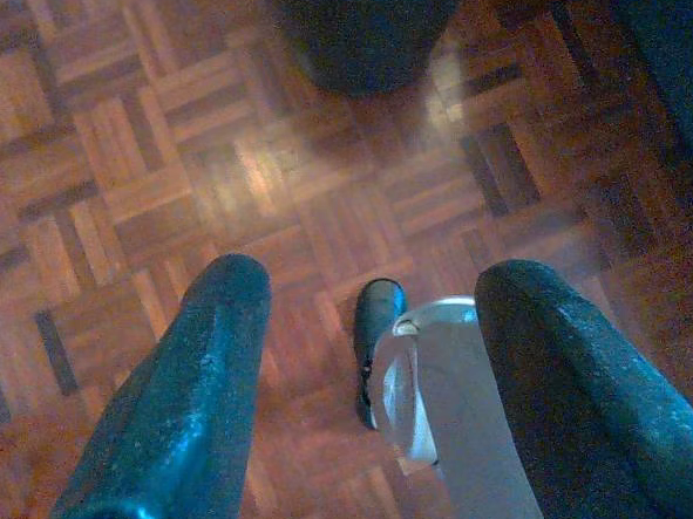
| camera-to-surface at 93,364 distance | 65 cm |
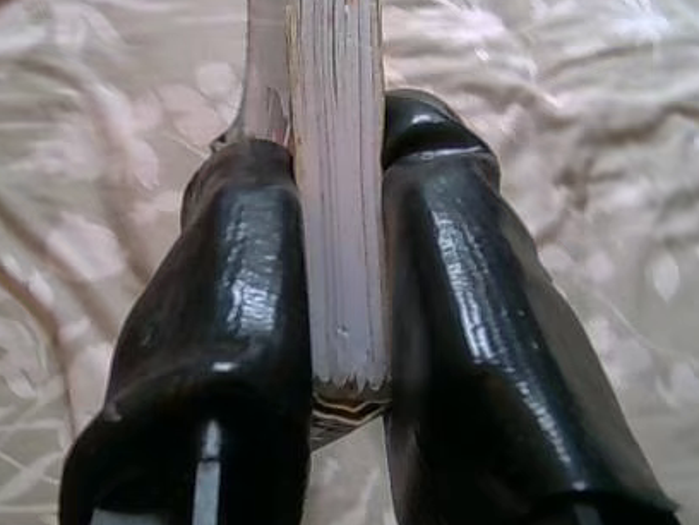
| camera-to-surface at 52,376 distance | 37 cm |
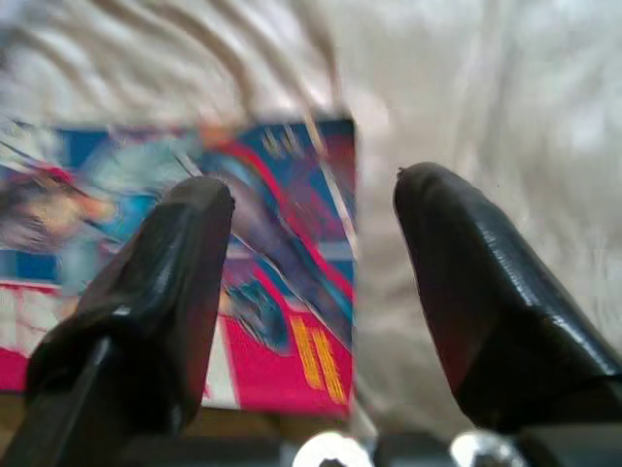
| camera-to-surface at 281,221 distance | 19 cm |
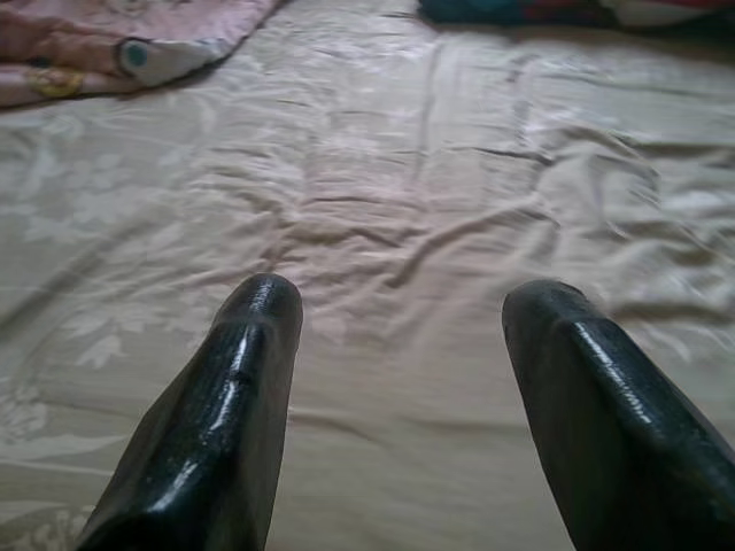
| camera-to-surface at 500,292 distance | 41 cm |
